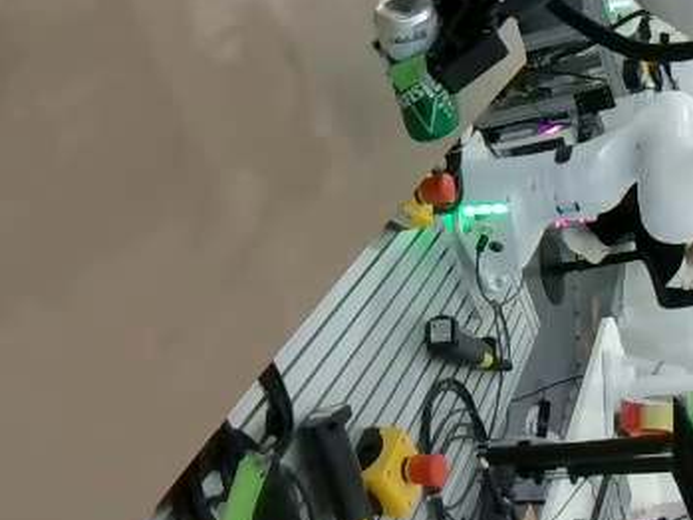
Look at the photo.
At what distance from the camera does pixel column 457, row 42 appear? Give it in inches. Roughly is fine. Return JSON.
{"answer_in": 22}
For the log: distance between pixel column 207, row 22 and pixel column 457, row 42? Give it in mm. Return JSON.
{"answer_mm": 202}
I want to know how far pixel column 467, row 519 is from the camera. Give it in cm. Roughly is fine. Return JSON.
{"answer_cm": 101}
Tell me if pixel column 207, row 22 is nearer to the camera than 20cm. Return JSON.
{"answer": false}
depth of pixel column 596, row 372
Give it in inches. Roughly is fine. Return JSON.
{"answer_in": 50}
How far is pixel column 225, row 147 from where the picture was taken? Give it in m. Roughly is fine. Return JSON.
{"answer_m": 0.55}
